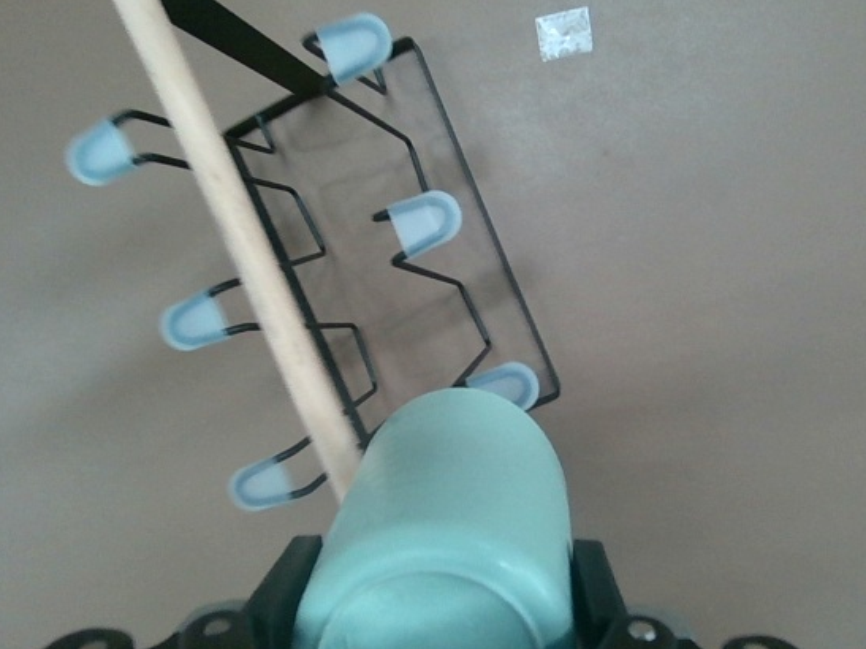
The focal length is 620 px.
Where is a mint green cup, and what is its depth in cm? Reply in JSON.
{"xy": [436, 607], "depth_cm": 11.6}
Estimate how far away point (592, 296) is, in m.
0.367
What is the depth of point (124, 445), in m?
0.424
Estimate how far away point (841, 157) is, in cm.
33.7
